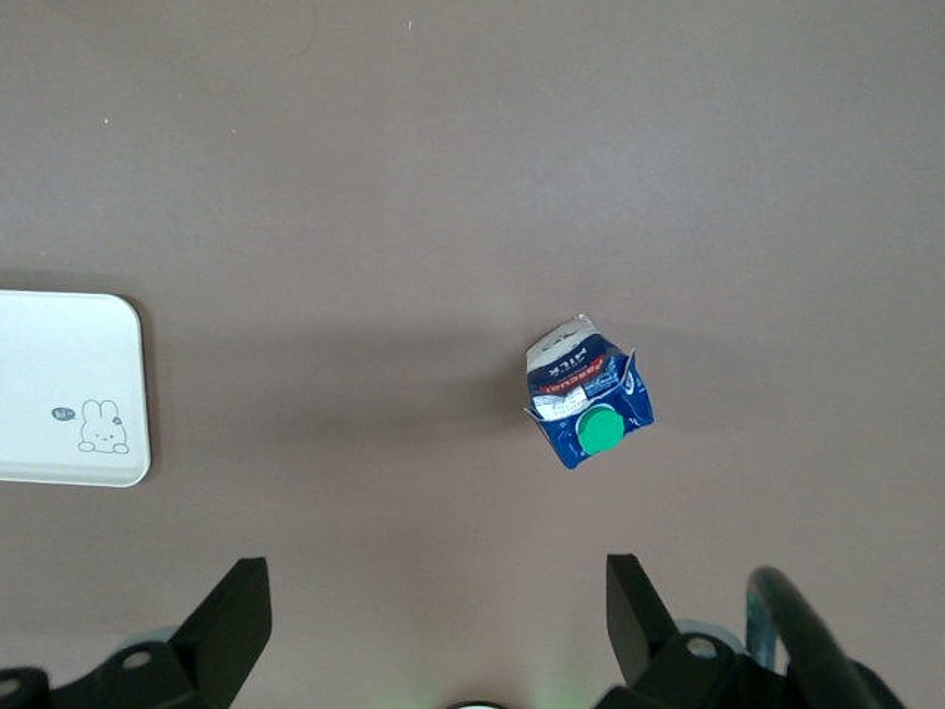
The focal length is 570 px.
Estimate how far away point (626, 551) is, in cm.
63.2
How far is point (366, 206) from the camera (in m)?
0.58
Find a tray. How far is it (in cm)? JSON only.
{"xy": [74, 390], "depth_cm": 63.0}
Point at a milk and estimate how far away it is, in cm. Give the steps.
Position in the image: (586, 409)
Edge pixels: (533, 420), (634, 356)
Apparent size = √((634 − 533)² + (420 − 356)²) = 120 px
True size ≈ 8.6 cm
Depth = focal length × true size / apparent size = 570 × 8.6 / 120 = 40.9 cm
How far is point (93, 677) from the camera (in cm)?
9.9
